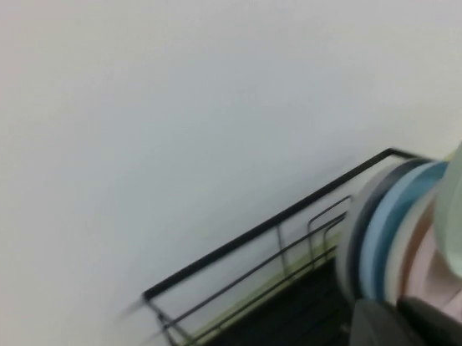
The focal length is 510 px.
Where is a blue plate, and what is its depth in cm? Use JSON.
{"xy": [416, 183], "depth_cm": 50.3}
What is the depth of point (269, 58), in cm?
55.4
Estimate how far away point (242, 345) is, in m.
0.612
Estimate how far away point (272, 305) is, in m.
0.660
